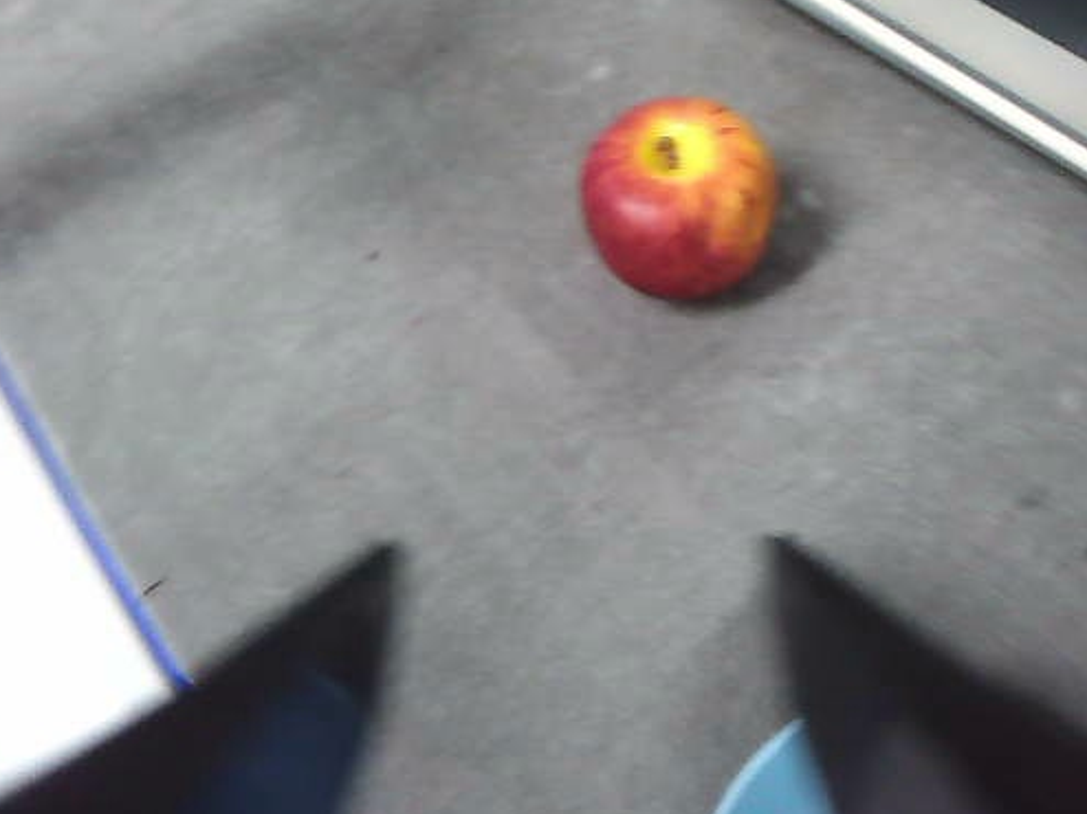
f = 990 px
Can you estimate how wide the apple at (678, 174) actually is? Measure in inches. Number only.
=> 3
